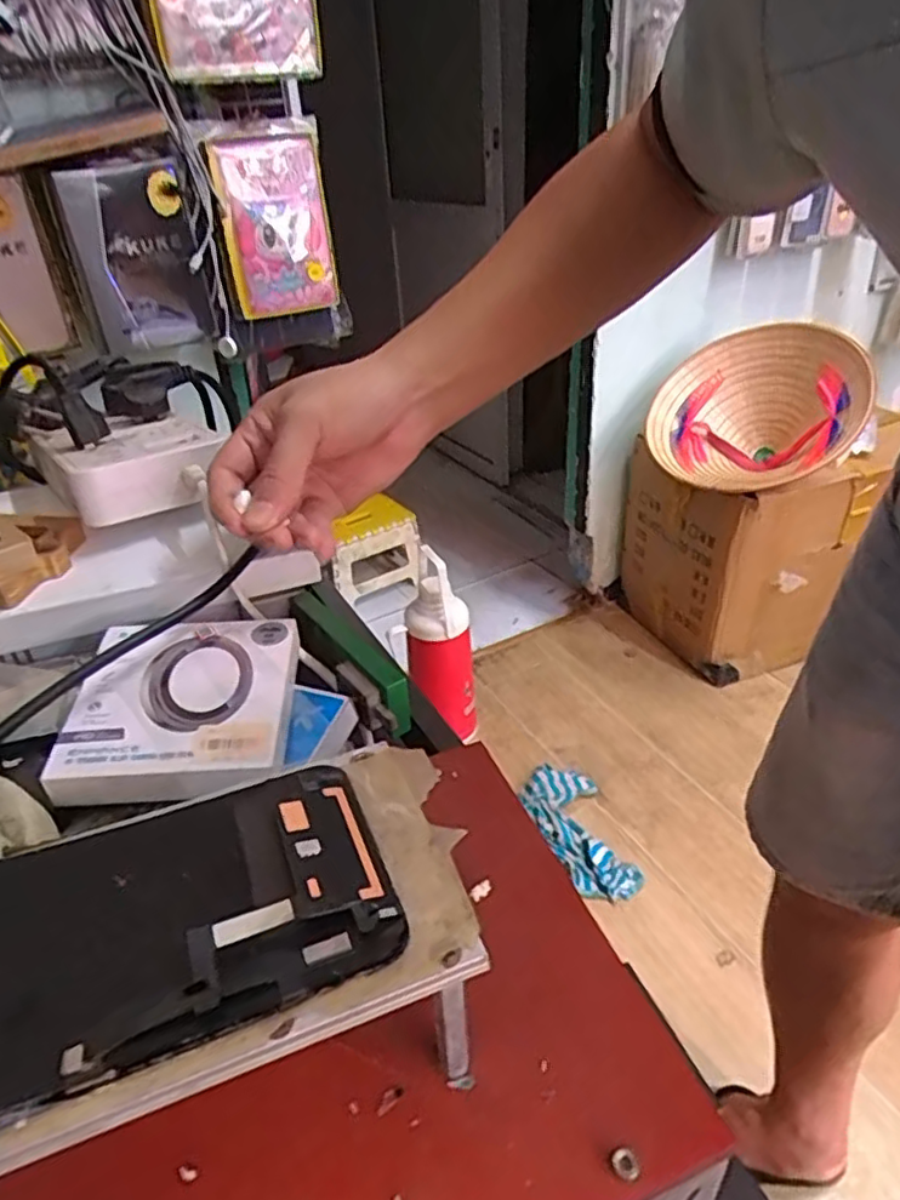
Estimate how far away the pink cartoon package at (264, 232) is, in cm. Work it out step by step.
Edge pixels: (260, 121), (294, 315)
Physical size ~ 28.3 cm
Apparent size = sqrt((294 - 260)**2 + (315 - 121)**2) = 197 px
Focal length ~ 740 px
Depth = focal length * physical size / apparent size = 740 * 28.3 / 197 = 106.3 cm
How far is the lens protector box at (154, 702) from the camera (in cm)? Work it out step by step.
Edge pixels: (68, 713), (290, 713)
Physical size ~ 11.4 cm
Apparent size = 290 - 68 = 222 px
Depth = focal length * physical size / apparent size = 740 * 11.4 / 222 = 38.0 cm
